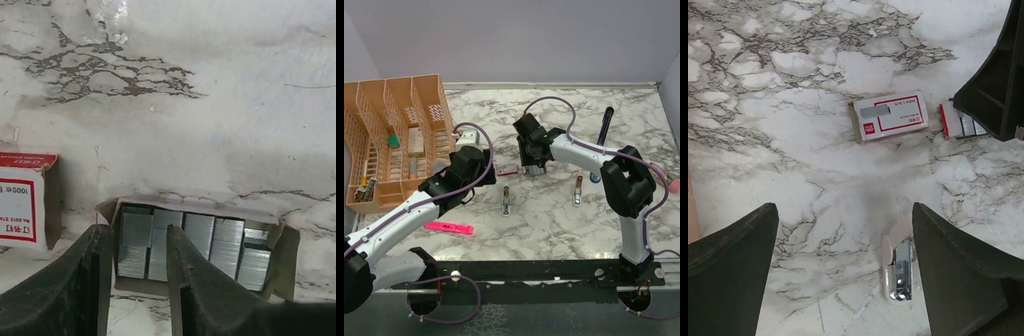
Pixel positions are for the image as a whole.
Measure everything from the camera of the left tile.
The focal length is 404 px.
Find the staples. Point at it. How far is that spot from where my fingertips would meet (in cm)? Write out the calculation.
Where the fingertips would meet: at (137, 233), depth ≈ 14.9 cm
Staples: at (221, 245), depth ≈ 17.4 cm
Ahead = object depth - fingertip depth = 17.4 - 14.9 = 2.5 cm
Right of the fingertips ≈ 3.5 cm
Down from the fingertips ≈ 0.8 cm
Total distance = √(ahead² + right² + down²) = √(2.5² + 3.5² + 0.8²) = 4.4 cm
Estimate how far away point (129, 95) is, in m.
0.162
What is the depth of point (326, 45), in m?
0.150
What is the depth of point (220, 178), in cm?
17.1
